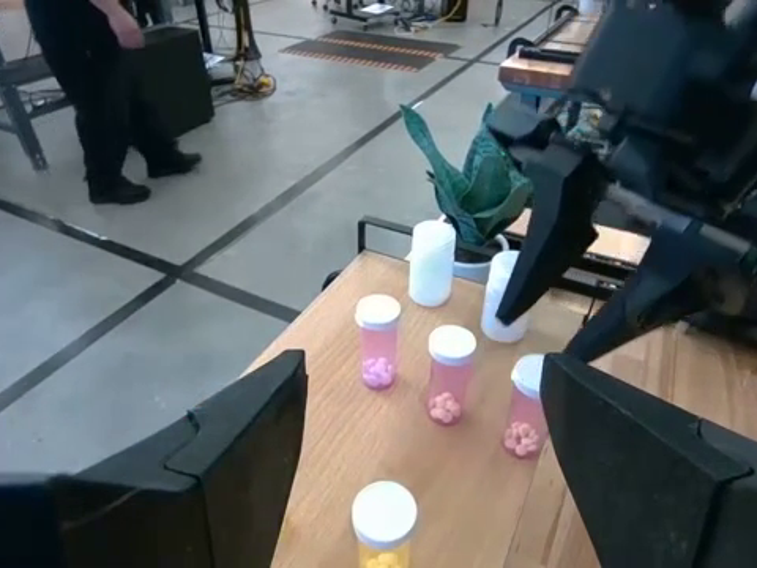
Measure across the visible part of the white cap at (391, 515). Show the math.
Real size ≈ 2.6 cm
Edge pixels: (352, 515), (417, 515)
Size in the image = 417 - 352 = 65 px
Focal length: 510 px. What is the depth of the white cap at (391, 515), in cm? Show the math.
Depth = focal length × real size / size in the image = 510 × 2.6 / 65 = 20.4 cm
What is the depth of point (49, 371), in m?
1.627
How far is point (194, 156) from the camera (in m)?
2.831
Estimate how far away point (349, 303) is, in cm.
40.6
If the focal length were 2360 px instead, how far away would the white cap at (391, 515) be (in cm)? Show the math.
Depth = focal length × real size / size in the image = 2360 × 2.6 / 65 = 94.4 cm
